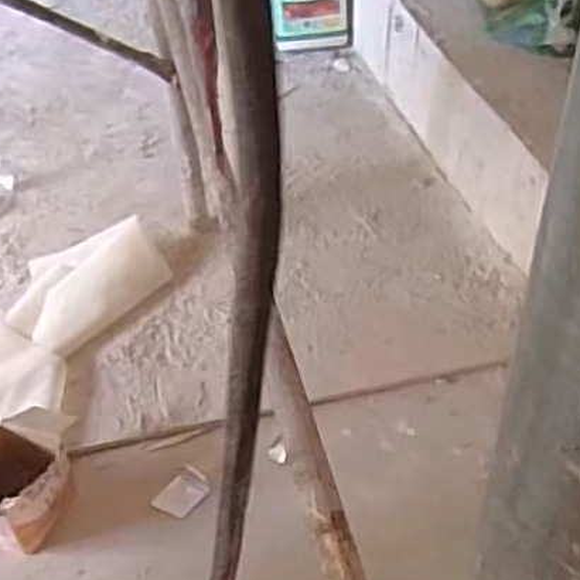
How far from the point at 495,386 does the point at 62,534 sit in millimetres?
616

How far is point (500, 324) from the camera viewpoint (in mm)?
1242

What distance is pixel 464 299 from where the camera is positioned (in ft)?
4.298

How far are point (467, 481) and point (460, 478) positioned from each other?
10mm

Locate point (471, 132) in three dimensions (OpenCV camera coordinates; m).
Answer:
(0.327, -0.280, 1.449)

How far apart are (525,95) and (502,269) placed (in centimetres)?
30.2

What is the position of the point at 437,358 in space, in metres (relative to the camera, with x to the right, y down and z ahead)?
(0.230, 0.108, 1.224)

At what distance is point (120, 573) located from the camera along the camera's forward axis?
93.8 centimetres

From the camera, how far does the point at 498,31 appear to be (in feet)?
5.074

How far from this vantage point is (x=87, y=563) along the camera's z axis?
3.144 feet

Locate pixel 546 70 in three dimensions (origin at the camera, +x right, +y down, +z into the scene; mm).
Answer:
(462, -391, 1458)

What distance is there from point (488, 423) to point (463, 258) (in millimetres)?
398

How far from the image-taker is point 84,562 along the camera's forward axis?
960 millimetres

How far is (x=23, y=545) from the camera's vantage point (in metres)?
0.974

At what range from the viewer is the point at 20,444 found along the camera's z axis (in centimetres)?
102.7

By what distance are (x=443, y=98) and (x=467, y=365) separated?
0.593 meters

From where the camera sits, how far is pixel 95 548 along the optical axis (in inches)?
38.08
